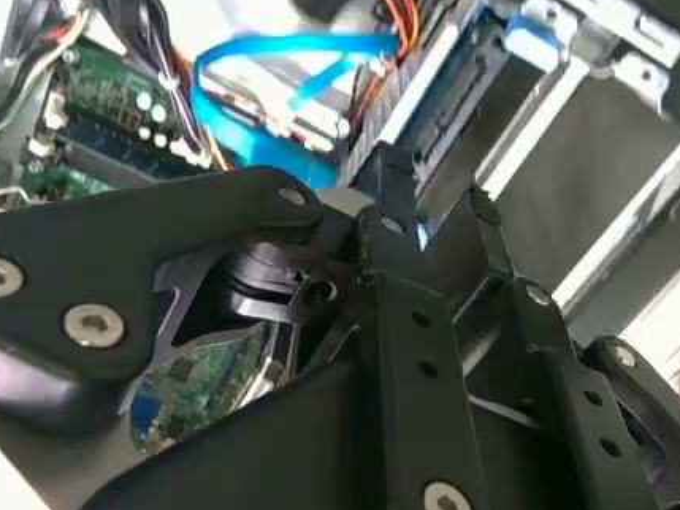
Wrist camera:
Looking at pixel <126, 254> and pixel <457, 220>, what sits nearer the lens is pixel <126, 254>.
The depth at pixel <347, 16> is 0.318 m.
Out of pixel <62, 328> and pixel <533, 157>, the one further from the camera is pixel <533, 157>.
Pixel <80, 403> lies at roughly 0.066 m from the camera.
Pixel <56, 456> has a depth from the camera of 0.067 m.
